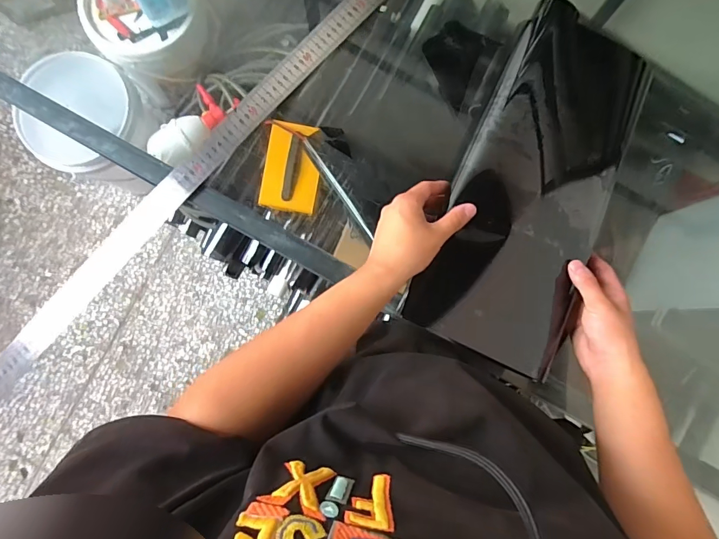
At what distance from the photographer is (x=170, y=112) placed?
1278 millimetres

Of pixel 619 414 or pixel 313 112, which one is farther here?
pixel 313 112

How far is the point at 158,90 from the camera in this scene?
1.146 metres

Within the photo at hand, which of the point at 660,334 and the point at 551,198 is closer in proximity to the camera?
the point at 551,198

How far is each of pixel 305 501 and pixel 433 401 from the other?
135 millimetres

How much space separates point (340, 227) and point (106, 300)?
0.824 m

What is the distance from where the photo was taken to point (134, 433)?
291 mm

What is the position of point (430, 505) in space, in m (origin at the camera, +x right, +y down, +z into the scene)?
(0.040, 0.133, 0.236)

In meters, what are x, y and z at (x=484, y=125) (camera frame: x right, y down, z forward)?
(0.135, -0.156, 0.452)

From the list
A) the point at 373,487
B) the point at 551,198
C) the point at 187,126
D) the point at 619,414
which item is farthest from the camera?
the point at 187,126

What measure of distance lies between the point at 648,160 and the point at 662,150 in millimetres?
122

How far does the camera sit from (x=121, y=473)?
0.849 ft

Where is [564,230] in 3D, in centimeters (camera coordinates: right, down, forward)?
(22.0, -4.2, 44.8)

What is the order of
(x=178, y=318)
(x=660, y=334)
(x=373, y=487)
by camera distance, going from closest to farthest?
(x=373, y=487)
(x=660, y=334)
(x=178, y=318)

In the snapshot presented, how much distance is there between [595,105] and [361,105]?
2.109 feet

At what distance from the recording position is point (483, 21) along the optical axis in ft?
3.753

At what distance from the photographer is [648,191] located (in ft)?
3.938

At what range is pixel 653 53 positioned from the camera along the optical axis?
3.325ft

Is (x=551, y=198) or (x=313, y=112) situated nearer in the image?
(x=551, y=198)

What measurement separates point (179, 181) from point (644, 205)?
1257 millimetres

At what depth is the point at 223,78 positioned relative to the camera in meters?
1.128

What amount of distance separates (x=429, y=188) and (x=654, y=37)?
0.948m

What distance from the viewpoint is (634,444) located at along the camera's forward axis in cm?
37.8
